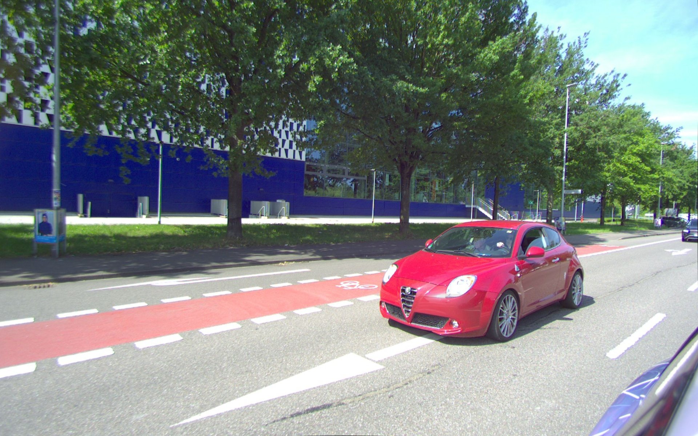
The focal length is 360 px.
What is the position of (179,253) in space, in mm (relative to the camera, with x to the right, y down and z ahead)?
(-5164, 1203, 11305)

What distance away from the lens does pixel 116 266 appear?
9.08 m

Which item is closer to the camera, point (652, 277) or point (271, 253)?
point (652, 277)

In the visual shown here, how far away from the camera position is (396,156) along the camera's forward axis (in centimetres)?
1899

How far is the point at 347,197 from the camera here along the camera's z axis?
35627mm

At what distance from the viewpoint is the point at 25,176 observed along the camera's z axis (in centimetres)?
2057

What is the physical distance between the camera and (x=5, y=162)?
65.6 feet

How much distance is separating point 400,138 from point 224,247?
355 inches

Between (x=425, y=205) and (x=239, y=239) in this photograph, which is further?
(x=425, y=205)

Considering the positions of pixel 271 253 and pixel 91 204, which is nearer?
pixel 271 253

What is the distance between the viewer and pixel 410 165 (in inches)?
785

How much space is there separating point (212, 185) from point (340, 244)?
51.3 feet

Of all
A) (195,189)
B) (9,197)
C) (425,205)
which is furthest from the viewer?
(425,205)

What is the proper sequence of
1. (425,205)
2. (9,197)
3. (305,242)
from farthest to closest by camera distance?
(425,205)
(9,197)
(305,242)

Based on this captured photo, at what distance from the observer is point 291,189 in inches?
1243

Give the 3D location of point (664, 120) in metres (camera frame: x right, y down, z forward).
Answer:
(41.46, -11.71, 46.76)

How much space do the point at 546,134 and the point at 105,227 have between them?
87.8 ft

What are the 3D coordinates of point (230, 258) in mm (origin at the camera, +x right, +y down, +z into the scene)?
(-3410, 1274, 10790)

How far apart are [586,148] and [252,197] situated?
27757mm

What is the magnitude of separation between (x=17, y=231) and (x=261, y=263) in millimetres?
10057

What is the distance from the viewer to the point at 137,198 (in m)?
24.1

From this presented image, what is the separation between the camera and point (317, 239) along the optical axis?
1643 cm

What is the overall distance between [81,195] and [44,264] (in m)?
16.2
